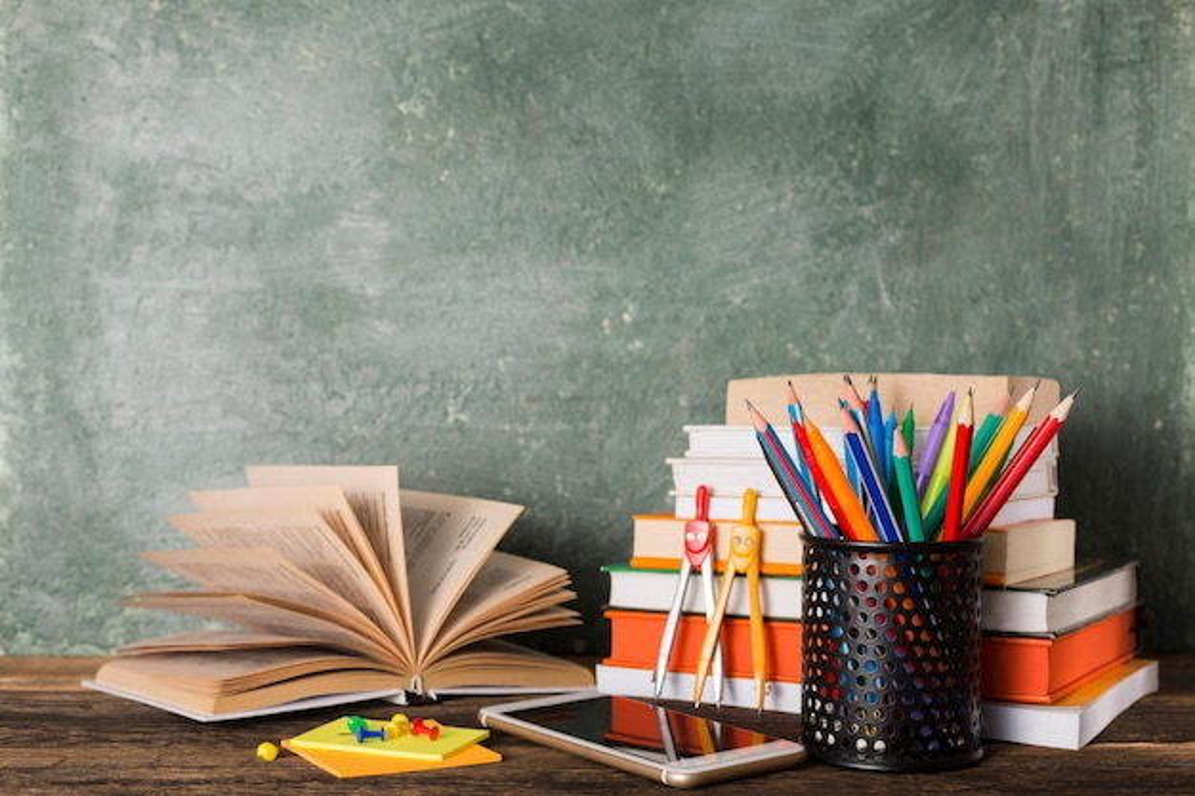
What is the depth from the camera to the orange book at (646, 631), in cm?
107.9
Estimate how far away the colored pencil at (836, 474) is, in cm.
89.2
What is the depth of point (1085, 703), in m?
0.94
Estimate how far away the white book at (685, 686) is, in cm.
107.9
